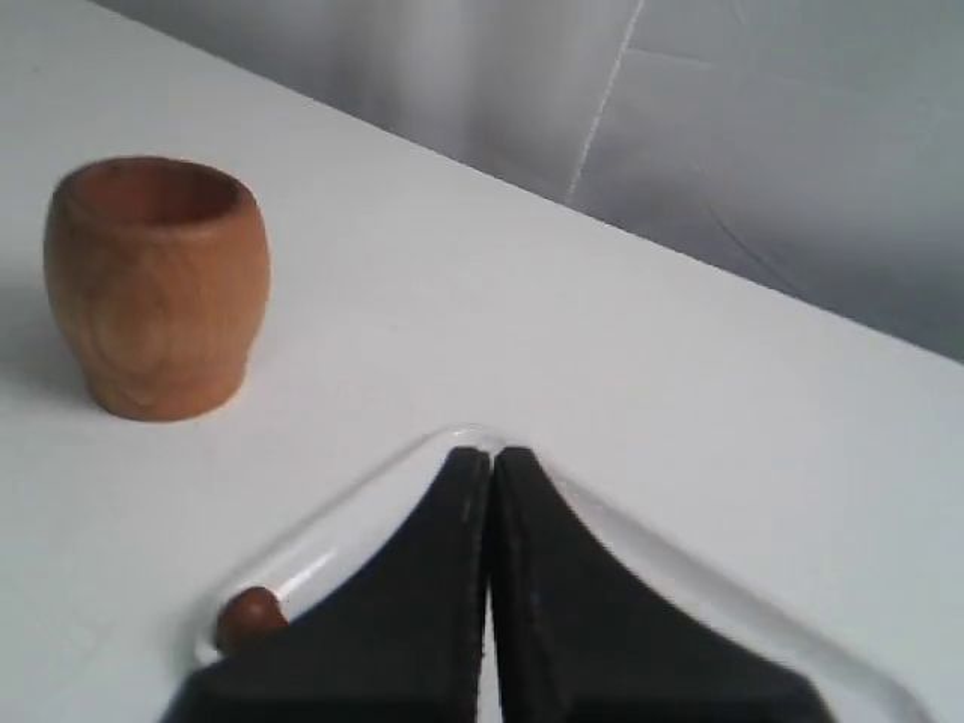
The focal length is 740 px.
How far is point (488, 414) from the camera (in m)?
0.449
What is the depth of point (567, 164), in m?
0.845
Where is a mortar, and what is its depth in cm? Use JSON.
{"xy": [157, 285], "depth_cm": 33.5}
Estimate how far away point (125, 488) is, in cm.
34.9
